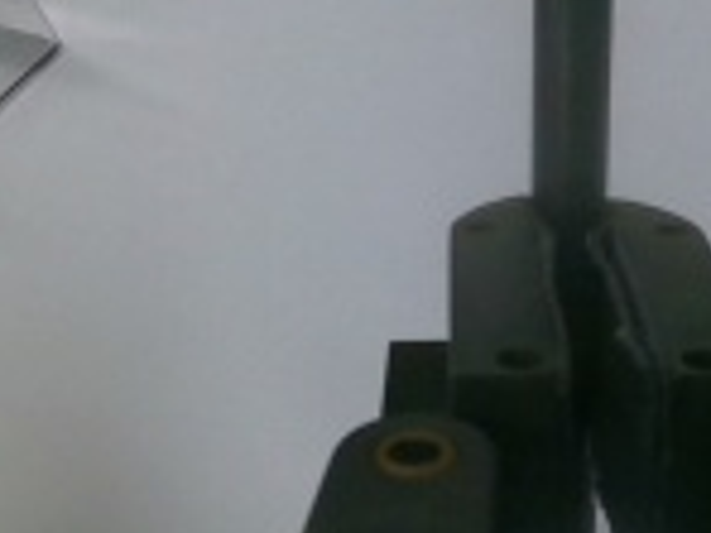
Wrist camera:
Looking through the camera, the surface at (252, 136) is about twenty-nine centimetres away.
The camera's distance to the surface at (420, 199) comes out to twenty-five centimetres.
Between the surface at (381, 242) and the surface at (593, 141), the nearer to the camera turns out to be the surface at (593, 141).
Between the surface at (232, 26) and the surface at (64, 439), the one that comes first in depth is the surface at (64, 439).
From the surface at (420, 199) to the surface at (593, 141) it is seventeen centimetres.
